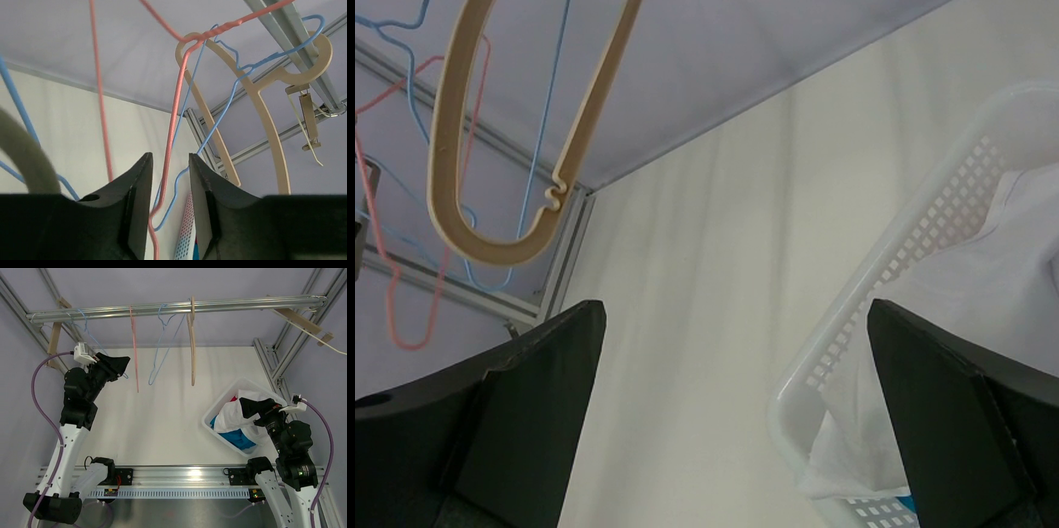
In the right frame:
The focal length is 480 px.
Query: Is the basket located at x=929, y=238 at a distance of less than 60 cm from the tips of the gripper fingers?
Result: Yes.
